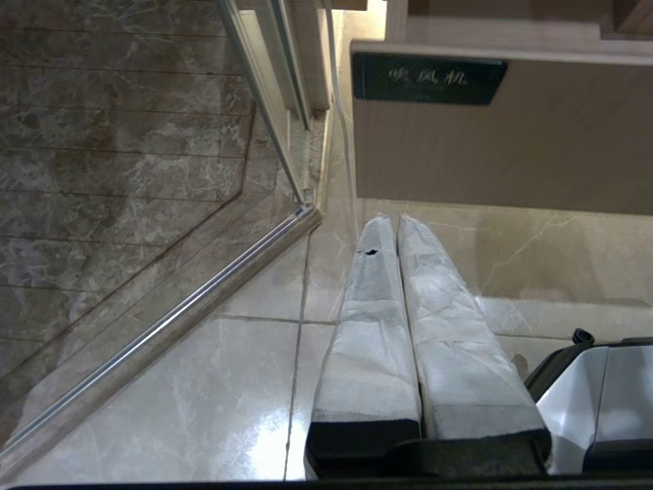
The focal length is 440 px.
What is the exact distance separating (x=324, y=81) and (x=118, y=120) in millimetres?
328

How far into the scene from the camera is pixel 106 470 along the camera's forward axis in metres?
0.565

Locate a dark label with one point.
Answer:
(428, 77)

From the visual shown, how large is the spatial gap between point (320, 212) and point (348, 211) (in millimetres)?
45

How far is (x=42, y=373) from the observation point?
590 mm

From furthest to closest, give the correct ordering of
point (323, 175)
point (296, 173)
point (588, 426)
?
point (323, 175)
point (296, 173)
point (588, 426)

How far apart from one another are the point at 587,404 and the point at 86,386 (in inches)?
22.54

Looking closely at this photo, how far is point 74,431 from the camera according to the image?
581mm

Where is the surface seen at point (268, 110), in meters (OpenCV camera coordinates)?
(-0.049, -0.113, 0.375)

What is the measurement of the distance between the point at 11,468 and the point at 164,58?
605 millimetres

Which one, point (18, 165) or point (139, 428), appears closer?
point (139, 428)

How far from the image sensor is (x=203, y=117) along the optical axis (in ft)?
2.266

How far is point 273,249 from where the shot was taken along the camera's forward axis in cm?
61.9

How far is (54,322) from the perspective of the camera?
606 millimetres

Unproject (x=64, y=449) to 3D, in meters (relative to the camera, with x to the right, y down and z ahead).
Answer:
(-0.331, 0.260, 0.576)

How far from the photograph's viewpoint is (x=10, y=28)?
0.745 m

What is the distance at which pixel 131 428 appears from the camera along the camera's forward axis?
0.579 m

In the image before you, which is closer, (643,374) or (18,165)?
(643,374)
